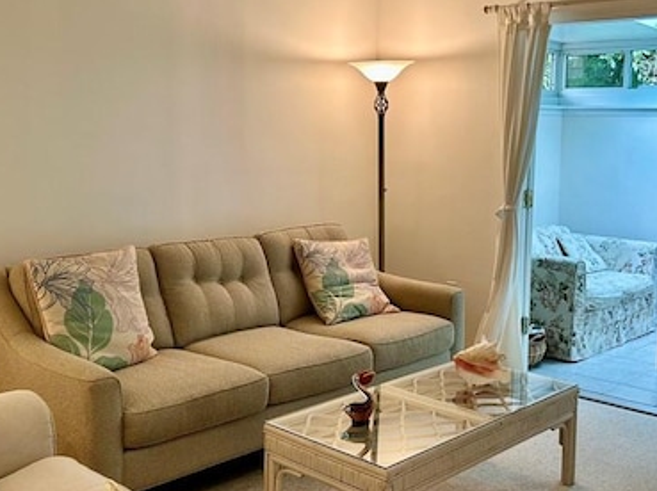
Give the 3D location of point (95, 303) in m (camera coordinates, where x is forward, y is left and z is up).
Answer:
(3.47, 0.92, -0.23)

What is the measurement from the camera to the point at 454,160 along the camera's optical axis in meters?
5.01

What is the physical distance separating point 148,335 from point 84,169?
2.73ft

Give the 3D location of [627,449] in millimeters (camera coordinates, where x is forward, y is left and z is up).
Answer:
(3837, -1318, -896)

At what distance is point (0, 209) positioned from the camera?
3.61 meters

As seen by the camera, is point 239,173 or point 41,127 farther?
point 239,173

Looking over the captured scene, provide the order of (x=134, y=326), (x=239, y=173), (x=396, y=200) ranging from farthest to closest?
(x=396, y=200), (x=239, y=173), (x=134, y=326)

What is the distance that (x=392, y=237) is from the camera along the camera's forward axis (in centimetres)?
540

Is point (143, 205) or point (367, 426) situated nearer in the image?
point (367, 426)

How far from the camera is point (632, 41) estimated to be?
6577mm

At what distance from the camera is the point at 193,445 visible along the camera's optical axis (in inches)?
128

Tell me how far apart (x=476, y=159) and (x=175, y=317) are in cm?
200

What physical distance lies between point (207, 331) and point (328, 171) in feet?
4.82

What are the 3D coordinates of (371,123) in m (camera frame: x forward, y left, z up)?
(5.30, -0.26, 0.75)

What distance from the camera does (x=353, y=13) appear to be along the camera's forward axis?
5077mm

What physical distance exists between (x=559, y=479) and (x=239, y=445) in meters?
1.28

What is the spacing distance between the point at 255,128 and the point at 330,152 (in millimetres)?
612

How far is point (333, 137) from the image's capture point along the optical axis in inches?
199

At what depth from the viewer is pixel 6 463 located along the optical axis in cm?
247

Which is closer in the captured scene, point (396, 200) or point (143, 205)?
point (143, 205)

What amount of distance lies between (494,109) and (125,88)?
203 cm

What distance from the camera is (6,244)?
12.0 ft

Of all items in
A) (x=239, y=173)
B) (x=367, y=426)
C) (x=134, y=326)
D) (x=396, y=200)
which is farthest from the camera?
(x=396, y=200)
